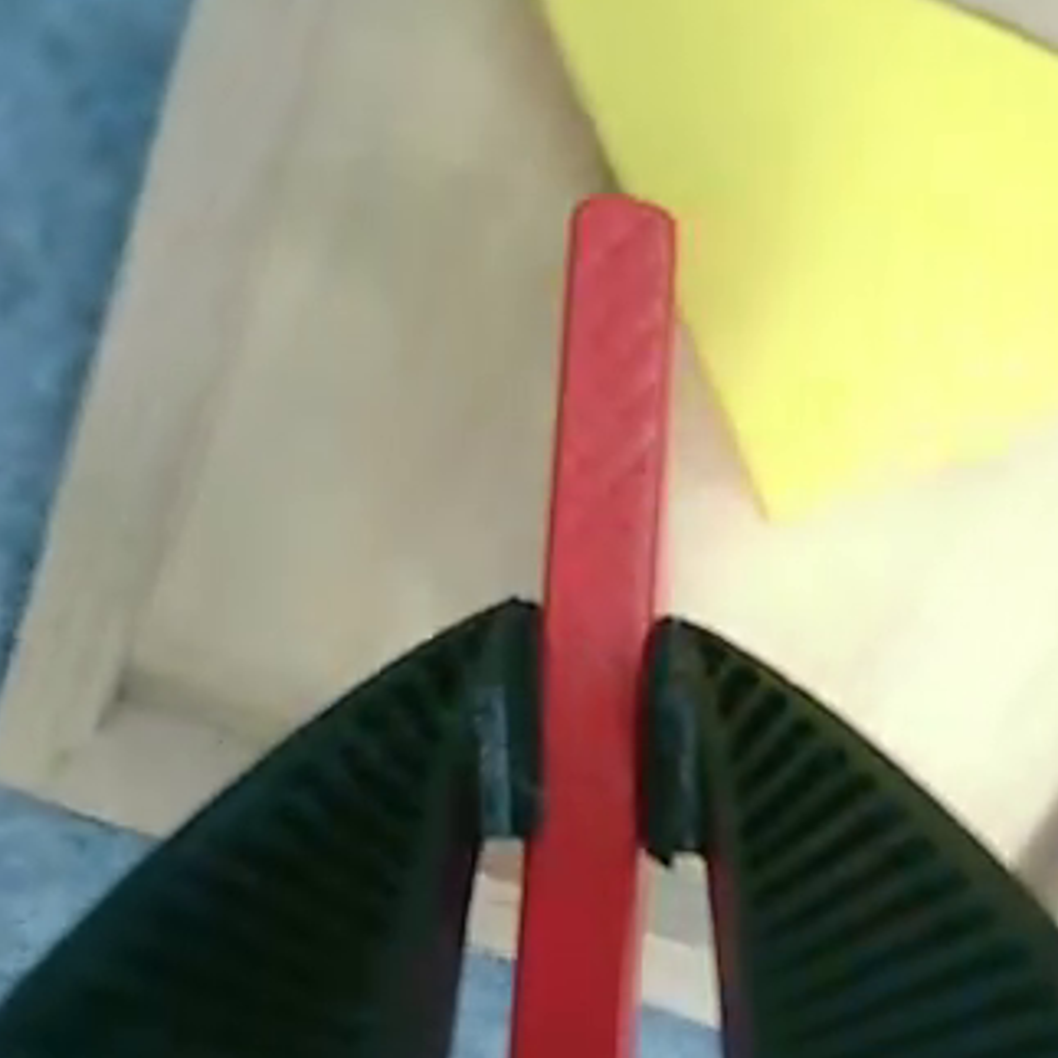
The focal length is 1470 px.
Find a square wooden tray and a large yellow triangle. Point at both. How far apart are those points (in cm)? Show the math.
Square wooden tray: at (185, 312), depth ≈ 13.2 cm
Large yellow triangle: at (908, 214), depth ≈ 12.4 cm
Gap across the image ≈ 6.4 cm
Depth gap = 13.2 - 12.4 = 0.8 cm
Total distance = √(gap across the image² + depth gap²) = √(6.4² + 0.8²) = 6.4 cm
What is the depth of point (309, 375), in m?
0.142
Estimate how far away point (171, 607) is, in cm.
15.2
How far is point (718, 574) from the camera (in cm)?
15.1
